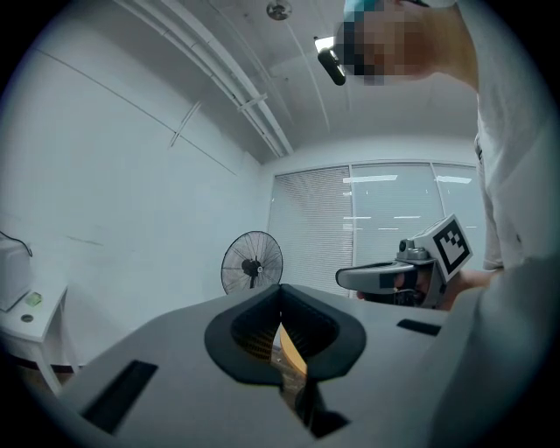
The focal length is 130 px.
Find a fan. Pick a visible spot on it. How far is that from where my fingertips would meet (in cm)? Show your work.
Where the fingertips would meet: pixel (290, 282), depth ≈ 11.0 cm
Fan: pixel (254, 262), depth ≈ 139.2 cm
Ahead = object depth − fingertip depth = 139.2 − 11.0 = 128.2 cm
Right of the fingertips ≈ -30.2 cm
Down from the fingertips ≈ 38.3 cm
Total distance = √(ahead² + right² + down²) = √(128.2² + (-30.2)² + 38.3²) = 137.2 cm
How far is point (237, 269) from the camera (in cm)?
135.8
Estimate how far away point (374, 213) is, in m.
1.35
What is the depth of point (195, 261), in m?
1.20
